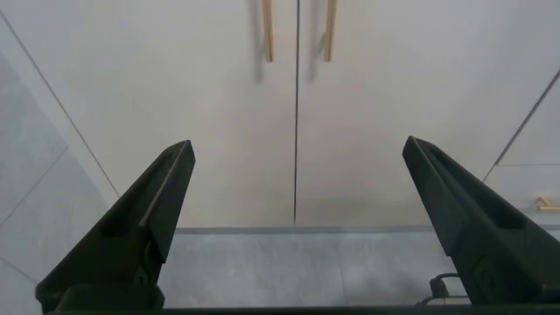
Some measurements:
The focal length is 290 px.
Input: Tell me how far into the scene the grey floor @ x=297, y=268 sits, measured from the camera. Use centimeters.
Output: That's 78.2 centimeters.
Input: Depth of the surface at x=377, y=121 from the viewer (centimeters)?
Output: The surface at x=377, y=121 sits about 49.2 centimeters away.
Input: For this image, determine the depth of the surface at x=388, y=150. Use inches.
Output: The depth is 21.4 inches.
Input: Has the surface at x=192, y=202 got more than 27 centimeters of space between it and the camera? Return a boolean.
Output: true
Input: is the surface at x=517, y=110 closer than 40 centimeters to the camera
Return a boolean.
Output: false
